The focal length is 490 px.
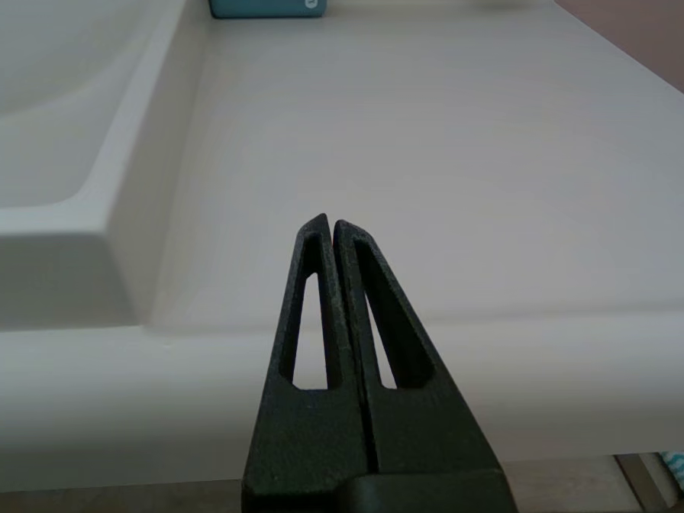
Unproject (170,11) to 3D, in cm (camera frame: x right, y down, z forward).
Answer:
(-12.2, -17.4, 33.6)

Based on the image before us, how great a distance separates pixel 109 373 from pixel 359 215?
147 millimetres

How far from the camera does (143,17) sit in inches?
15.52

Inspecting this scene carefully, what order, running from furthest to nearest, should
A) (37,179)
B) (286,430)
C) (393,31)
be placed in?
(393,31) > (37,179) > (286,430)

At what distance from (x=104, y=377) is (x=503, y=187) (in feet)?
0.761

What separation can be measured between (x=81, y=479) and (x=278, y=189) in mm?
173

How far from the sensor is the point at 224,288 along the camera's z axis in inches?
8.89

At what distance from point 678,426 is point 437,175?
168 millimetres

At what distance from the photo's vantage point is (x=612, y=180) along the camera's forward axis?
0.302 meters

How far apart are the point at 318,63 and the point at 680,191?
0.265 metres

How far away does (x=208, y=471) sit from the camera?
0.654 ft

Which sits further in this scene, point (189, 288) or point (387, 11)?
point (387, 11)

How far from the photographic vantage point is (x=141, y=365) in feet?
0.602

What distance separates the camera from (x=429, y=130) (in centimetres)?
33.2

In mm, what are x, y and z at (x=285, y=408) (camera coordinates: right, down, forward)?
(-9, 24, 77)

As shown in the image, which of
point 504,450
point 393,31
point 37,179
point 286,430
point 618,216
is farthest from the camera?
point 393,31

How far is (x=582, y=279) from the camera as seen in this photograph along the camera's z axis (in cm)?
24.5

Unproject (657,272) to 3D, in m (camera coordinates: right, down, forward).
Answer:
(0.153, 0.008, 0.251)

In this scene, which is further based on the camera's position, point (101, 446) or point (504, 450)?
point (504, 450)

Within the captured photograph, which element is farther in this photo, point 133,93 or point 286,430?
point 133,93

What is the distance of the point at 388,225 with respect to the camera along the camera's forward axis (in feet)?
0.863

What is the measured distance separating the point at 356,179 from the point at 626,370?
0.538 ft

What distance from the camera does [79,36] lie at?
39.8 cm
